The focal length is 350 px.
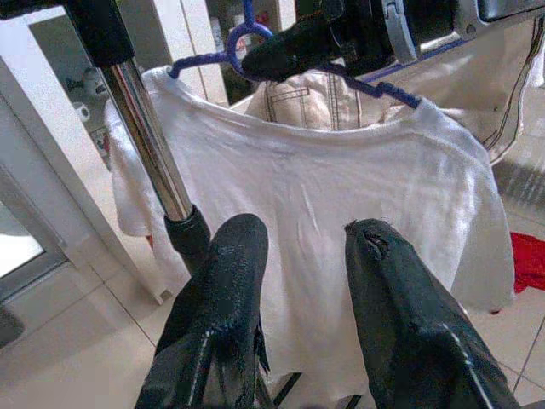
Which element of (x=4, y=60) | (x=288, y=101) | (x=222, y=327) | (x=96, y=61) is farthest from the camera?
(x=4, y=60)

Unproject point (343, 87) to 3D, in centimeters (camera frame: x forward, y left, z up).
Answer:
(37.5, -7.2, 13.0)

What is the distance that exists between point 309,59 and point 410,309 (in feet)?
0.644

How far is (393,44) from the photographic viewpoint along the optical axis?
19.7 centimetres

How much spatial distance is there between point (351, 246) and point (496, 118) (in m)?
0.464

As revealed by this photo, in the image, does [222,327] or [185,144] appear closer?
[222,327]

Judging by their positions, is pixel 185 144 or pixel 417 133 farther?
pixel 185 144

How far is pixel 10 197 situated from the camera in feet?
3.485

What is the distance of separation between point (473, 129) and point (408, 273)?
48.3 cm

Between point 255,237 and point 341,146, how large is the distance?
0.740 ft

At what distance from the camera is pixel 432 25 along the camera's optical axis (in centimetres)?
19.2

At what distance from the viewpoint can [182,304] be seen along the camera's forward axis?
0.066 metres

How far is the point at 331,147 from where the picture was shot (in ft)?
0.981

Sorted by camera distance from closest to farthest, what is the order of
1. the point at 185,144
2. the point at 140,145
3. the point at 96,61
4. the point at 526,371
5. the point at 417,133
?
the point at 96,61
the point at 140,145
the point at 417,133
the point at 185,144
the point at 526,371

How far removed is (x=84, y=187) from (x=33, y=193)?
43.8cm

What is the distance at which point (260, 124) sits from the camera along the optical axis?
305 mm

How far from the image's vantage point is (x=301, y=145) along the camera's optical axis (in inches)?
12.02

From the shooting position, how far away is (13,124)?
0.911m

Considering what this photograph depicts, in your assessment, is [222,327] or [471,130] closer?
[222,327]

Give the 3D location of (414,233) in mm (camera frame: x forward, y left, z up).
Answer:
(295, -117, -22)

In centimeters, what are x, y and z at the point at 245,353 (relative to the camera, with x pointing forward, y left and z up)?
(6.2, 0.6, -2.6)

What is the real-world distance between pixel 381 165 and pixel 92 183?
69.8 centimetres

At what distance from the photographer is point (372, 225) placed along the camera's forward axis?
3.49 inches
